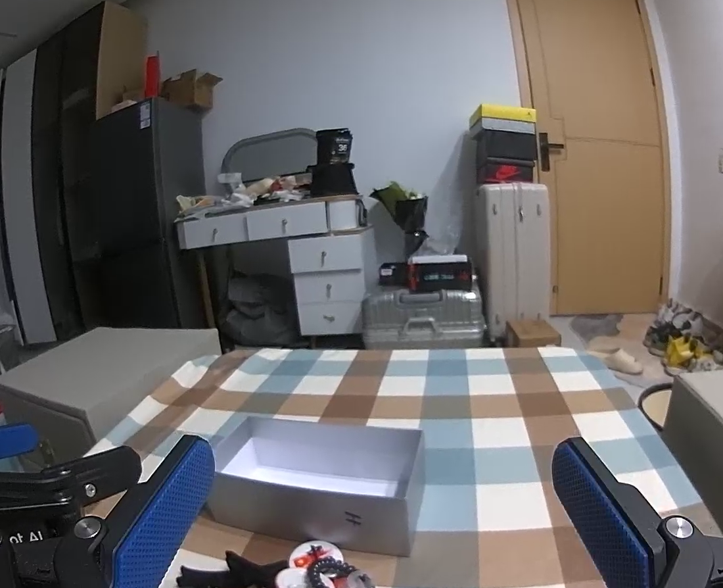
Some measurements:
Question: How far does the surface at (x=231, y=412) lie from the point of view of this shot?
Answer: Close to 52.8 centimeters.

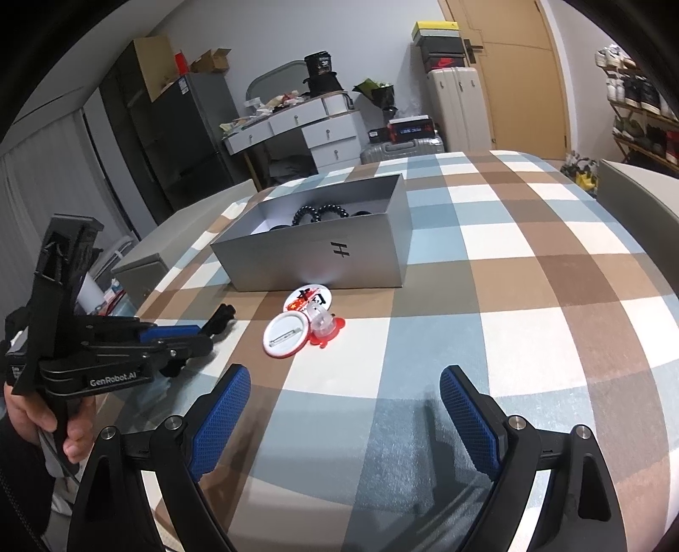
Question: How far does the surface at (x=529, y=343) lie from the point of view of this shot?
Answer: Close to 13.1 centimeters.

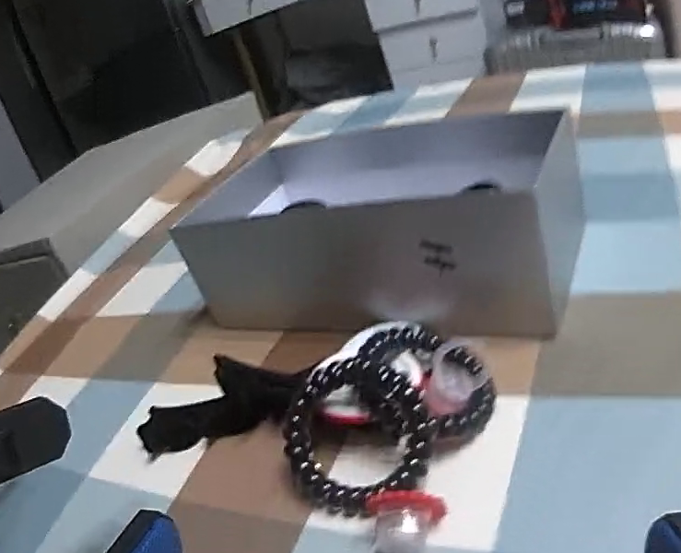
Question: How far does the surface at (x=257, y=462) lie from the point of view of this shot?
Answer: Close to 20.9 centimeters.

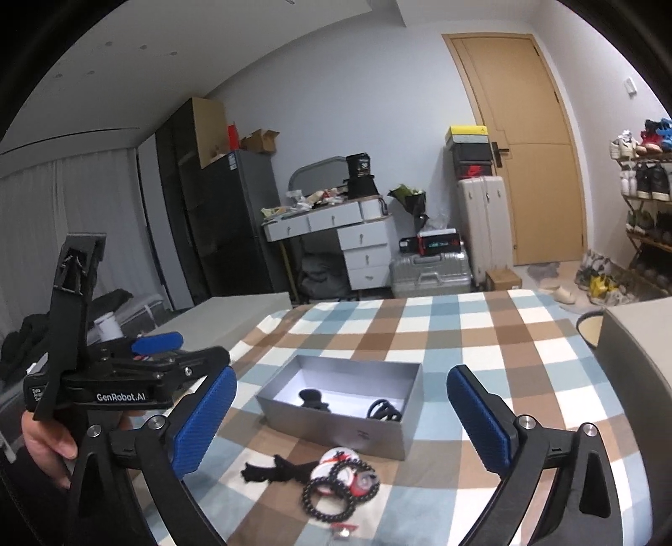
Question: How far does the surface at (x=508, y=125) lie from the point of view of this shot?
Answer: Close to 142.1 centimeters.

